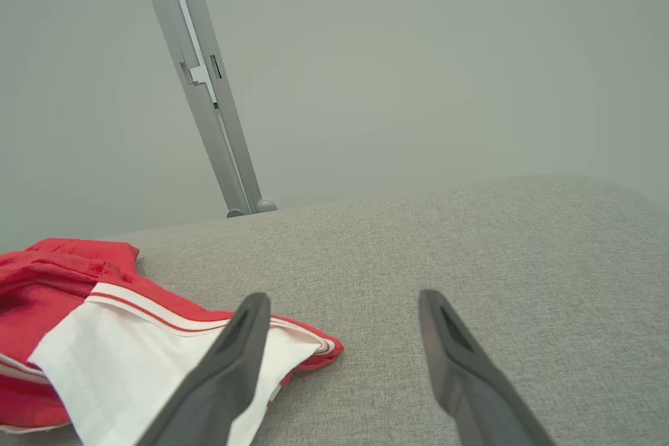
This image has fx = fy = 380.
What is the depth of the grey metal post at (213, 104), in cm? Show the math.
Actual size: about 7.4 cm
Edges: (192, 112), (232, 98)
Size in the image = sqrt((232 - 192)^2 + (112 - 98)^2) = 42 px
Depth = focal length * actual size / size in the image = 380 * 7.4 / 42 = 67.0 cm
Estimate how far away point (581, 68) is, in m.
0.600
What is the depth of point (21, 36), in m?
0.573
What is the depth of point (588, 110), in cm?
63.9
